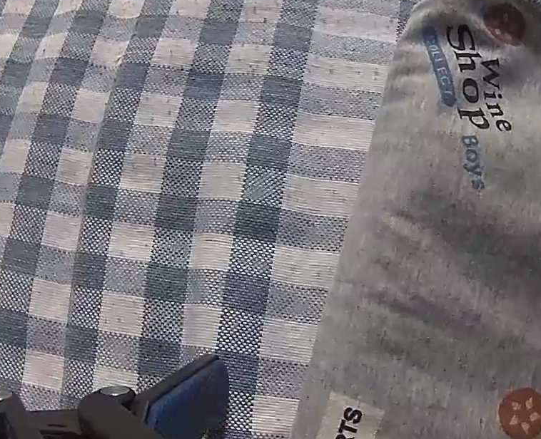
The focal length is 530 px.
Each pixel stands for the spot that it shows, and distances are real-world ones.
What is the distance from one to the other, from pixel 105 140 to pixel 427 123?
0.387 ft

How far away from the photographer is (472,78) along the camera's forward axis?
0.545 feet

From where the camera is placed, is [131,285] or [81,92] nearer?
[131,285]

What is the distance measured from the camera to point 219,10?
0.211 metres

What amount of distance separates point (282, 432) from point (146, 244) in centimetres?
7.8

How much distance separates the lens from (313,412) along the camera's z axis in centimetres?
14.6

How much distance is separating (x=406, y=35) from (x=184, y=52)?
0.087 m

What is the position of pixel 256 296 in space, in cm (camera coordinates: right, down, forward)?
(-0.5, 2.5, 17.6)

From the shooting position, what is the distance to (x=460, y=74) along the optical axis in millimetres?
166

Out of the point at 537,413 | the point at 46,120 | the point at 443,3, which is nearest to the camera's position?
the point at 537,413

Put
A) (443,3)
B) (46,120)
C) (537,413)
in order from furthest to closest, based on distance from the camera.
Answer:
1. (46,120)
2. (443,3)
3. (537,413)

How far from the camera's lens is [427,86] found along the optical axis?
6.57 inches

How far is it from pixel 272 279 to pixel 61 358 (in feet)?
0.267

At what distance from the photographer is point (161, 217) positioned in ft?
0.615

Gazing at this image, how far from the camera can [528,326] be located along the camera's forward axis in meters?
0.149

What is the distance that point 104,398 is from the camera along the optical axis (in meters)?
0.099

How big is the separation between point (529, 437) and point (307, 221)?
0.103 meters

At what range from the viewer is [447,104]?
162 mm

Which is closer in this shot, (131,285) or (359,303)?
(359,303)

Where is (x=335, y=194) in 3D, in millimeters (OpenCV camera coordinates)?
(23, -9, 185)

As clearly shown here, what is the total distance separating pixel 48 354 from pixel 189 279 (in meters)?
0.059

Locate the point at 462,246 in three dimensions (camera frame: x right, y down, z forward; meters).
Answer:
(0.057, 0.008, 0.152)
